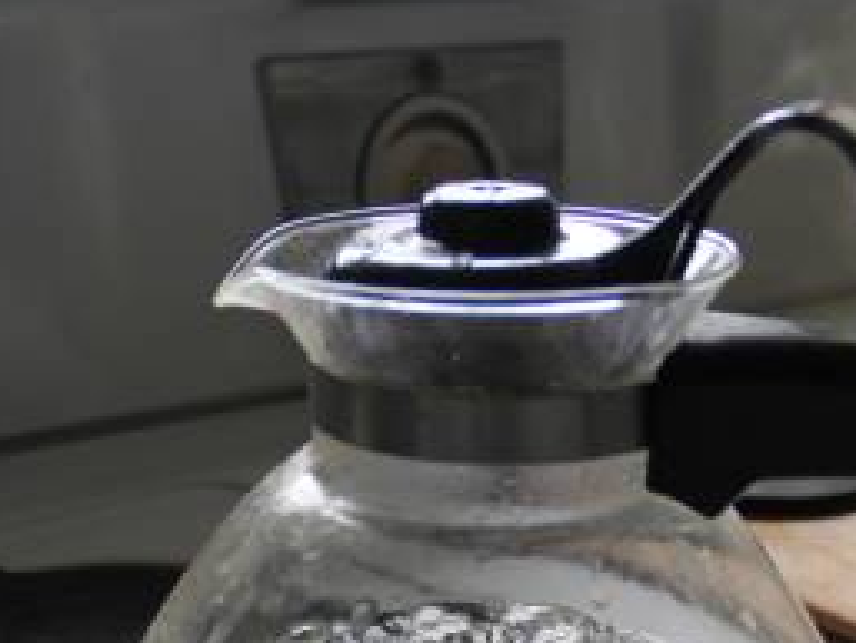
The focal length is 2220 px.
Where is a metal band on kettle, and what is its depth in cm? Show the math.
Pixel: (481, 421)
Opposite edges: (314, 414), (644, 431)
Span in the image = √((644 − 314)² + (431 − 414)²) = 330 px
Actual span ≈ 6.6 cm
Distance from the camera = focal length × actual span / span in the image = 2220 × 6.6 / 330 = 44.4 cm
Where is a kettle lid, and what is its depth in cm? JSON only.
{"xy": [581, 241], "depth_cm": 44.6}
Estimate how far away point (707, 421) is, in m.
0.455
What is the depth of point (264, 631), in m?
0.498
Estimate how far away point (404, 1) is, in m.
0.891
